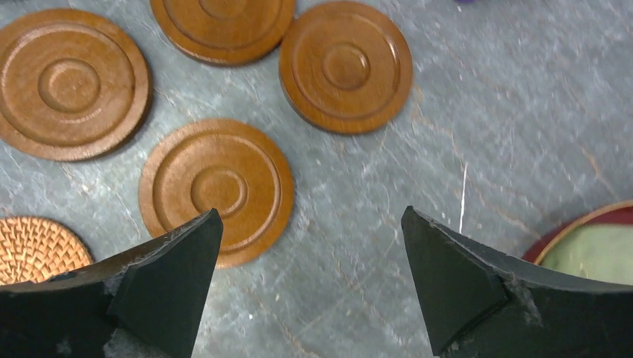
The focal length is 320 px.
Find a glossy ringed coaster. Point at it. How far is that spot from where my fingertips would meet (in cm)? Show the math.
Where the fingertips would meet: at (311, 216), depth ≈ 15.0 cm
Glossy ringed coaster: at (216, 167), depth ≈ 23.9 cm
Forward = object depth - fingertip depth = 23.9 - 15.0 = 8.9 cm
Right of the fingertips ≈ -7.1 cm
Down from the fingertips ≈ -2.6 cm
Straight-line distance = √(forward² + right² + down²) = √(8.9² + (-7.1)² + (-2.6)²) = 11.7 cm
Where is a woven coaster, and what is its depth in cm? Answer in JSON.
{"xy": [42, 250], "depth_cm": 22.1}
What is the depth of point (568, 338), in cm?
5.6
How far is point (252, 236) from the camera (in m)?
0.24
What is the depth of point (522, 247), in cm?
28.0
